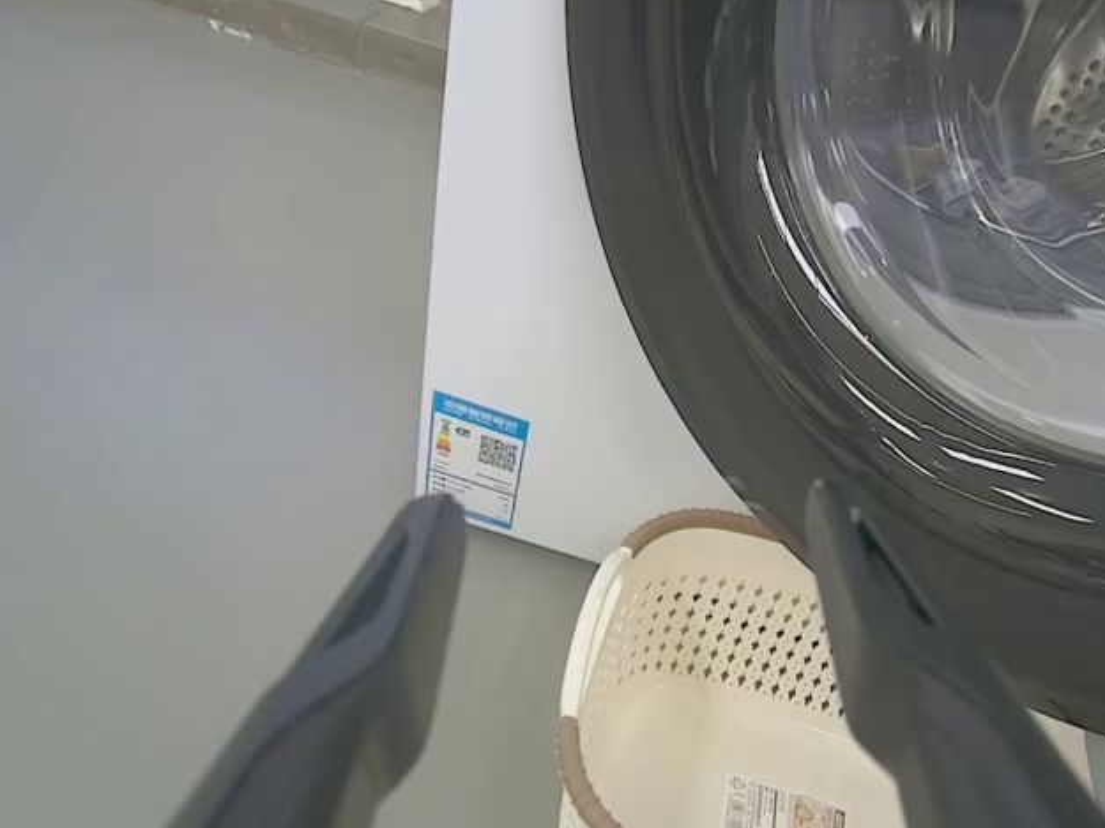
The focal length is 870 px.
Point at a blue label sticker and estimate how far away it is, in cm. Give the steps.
Location: (478, 441)
Edge pixels: (429, 454), (521, 469)
Size in pixels = √((521 − 429)² + (469 − 454)²) = 93 px
True size ≈ 6.3 cm
Depth = focal length × true size / size in pixels = 870 × 6.3 / 93 = 58.9 cm
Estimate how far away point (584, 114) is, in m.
0.386
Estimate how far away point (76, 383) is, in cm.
65.3
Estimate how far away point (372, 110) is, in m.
1.077
